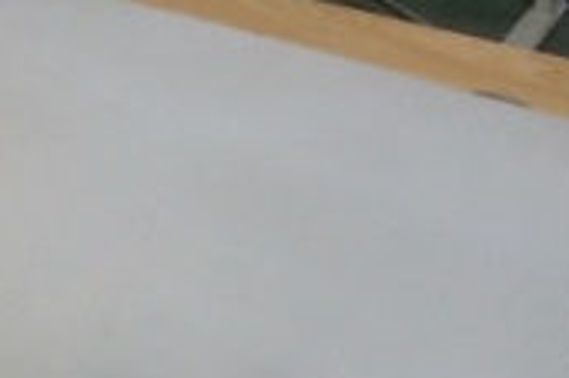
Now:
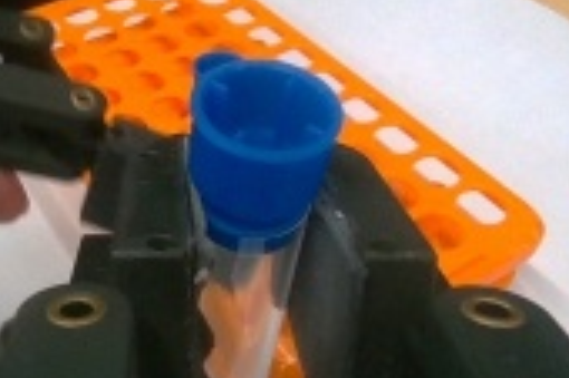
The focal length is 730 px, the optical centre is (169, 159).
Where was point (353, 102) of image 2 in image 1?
out of view
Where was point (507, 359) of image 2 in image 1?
on the gripper
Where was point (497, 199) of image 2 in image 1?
out of view
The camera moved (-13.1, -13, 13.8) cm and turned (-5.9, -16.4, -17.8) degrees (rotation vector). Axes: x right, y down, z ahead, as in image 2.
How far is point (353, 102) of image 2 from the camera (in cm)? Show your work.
Match in image 1: out of view, so can't triangulate
Depth by eye ≈ 33.5 cm
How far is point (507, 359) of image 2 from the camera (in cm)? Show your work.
Match in image 1: it moves with the camera, so can't triangulate
Depth by eye ≈ 6.1 cm
